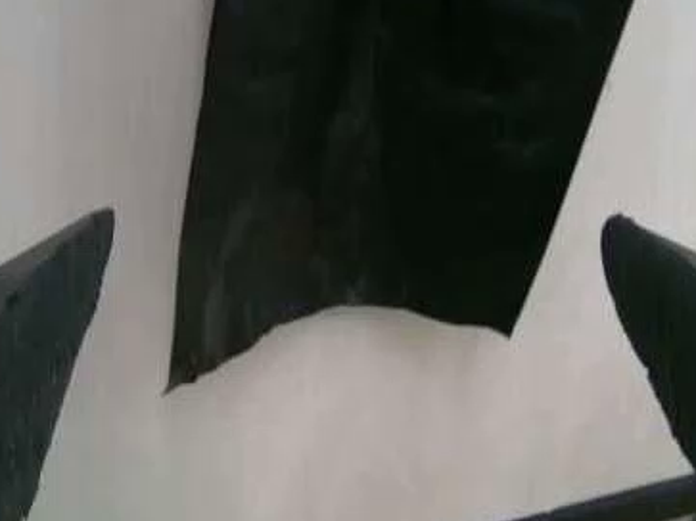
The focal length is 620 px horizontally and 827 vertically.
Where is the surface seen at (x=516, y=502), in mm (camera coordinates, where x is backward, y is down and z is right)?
(-739, 210, 194)

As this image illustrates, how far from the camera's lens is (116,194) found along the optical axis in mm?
419

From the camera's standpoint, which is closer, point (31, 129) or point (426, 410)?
point (31, 129)

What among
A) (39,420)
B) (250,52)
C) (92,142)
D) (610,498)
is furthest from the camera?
(610,498)

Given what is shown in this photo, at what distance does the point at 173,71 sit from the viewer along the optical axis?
1.326ft

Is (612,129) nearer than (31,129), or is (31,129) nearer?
(31,129)

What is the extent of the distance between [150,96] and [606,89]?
38.1cm

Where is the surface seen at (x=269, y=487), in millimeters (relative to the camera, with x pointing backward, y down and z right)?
(-580, 158, -74)

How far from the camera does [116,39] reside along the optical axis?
38.1 centimetres

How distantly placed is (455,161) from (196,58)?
196 mm

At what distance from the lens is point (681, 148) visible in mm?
609

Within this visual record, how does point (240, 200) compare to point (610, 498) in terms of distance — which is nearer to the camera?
point (240, 200)

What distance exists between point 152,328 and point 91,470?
0.362 feet

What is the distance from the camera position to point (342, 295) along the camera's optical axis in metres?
0.50

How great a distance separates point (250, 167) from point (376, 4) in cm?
13.1

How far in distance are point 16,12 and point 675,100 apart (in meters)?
0.55

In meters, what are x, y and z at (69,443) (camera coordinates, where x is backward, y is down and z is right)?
(-0.479, 0.108, -0.219)

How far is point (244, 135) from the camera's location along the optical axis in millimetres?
338

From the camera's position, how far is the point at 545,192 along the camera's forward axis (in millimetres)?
489

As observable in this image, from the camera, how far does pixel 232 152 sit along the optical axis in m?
0.34

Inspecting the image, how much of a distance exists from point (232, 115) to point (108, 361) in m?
0.22

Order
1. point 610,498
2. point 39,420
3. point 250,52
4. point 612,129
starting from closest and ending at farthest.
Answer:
point 39,420, point 250,52, point 612,129, point 610,498

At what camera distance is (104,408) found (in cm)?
47.9
